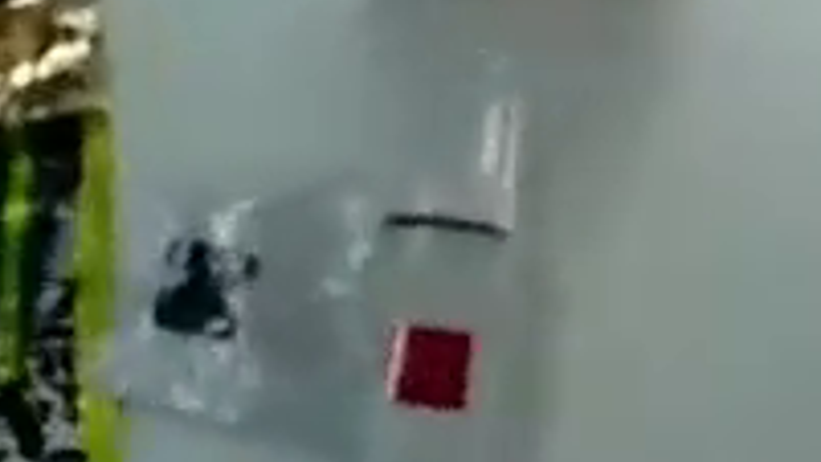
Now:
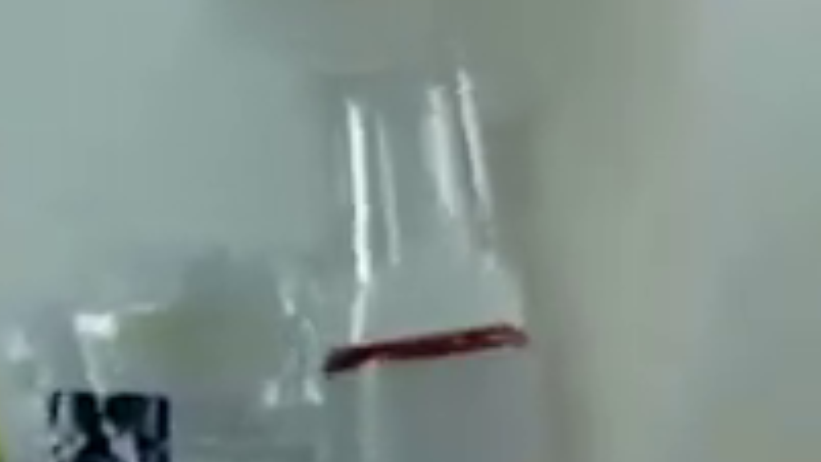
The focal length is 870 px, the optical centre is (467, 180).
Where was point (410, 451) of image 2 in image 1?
[419, 282]
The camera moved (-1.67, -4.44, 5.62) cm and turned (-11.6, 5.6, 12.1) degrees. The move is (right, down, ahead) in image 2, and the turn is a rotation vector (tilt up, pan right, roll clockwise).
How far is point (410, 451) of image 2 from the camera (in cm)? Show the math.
In image 1: (419, 282)
Lens distortion: too large to triangulate
Estimated depth ≈ 10.5 cm
